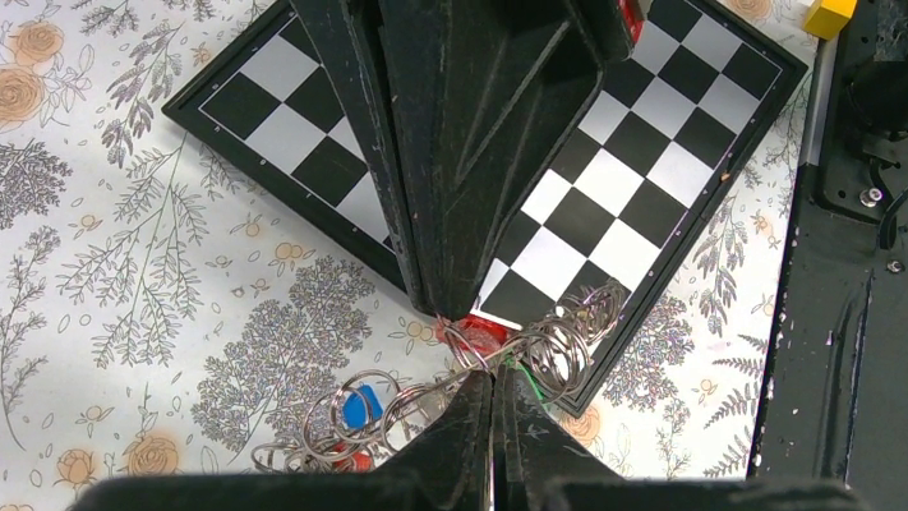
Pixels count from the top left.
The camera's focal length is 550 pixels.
Should the hand be moved left or right to match up with the blue tag?
A) right B) left
B) left
How far back from the lens is the blue tag?
A) 328 millimeters B) 229 millimeters C) 160 millimeters
A) 328 millimeters
